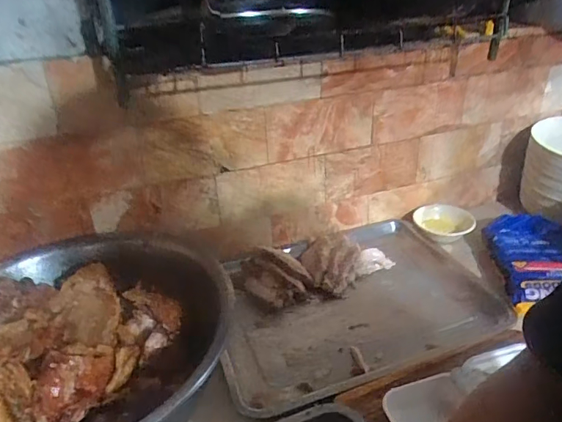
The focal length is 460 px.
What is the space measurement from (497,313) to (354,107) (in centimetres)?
40.6

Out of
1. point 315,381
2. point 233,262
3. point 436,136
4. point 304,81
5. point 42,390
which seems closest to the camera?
point 42,390

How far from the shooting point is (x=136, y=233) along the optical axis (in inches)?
29.92

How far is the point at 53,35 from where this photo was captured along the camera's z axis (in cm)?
61.3

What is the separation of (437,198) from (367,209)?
0.542 feet

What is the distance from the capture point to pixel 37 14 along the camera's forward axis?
59.6 cm

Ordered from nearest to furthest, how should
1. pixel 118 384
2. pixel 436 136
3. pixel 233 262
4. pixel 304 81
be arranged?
pixel 118 384, pixel 304 81, pixel 233 262, pixel 436 136

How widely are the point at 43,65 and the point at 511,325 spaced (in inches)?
29.01

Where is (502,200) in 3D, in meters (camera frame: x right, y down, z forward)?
(0.491, -0.024, 1.014)

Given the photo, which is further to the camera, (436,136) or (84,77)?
(436,136)

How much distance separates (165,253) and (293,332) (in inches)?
9.45

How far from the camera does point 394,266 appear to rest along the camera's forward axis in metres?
0.829

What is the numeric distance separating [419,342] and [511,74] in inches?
21.75

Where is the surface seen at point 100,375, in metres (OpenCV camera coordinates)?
(-0.209, 0.190, 0.544)

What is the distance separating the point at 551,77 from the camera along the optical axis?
0.906 meters

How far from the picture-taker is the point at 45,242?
74.1cm

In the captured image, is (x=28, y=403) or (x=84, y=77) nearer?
(x=28, y=403)

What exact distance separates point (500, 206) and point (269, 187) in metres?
0.559

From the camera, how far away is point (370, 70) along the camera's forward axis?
2.486 ft

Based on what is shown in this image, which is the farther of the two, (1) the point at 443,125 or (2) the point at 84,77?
(1) the point at 443,125

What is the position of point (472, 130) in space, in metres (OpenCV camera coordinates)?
(0.378, -0.160, 0.906)

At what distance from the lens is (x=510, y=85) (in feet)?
2.905

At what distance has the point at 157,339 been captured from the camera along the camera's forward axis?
63.5cm
